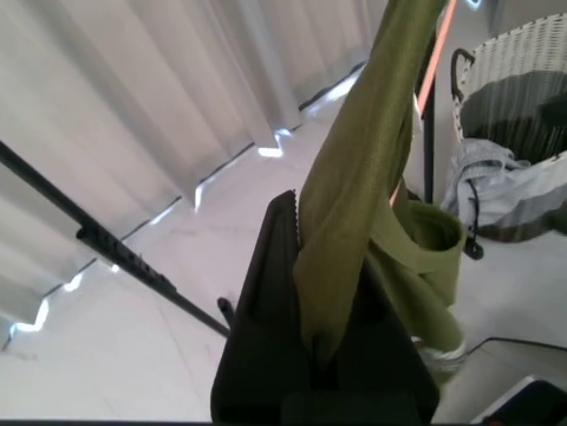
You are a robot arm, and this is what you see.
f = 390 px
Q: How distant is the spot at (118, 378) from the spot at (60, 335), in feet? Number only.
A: 1.1
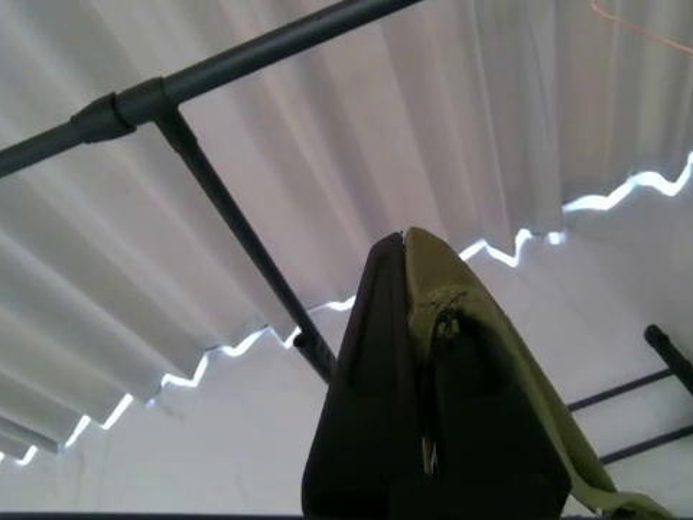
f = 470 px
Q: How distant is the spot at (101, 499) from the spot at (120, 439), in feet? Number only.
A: 0.6
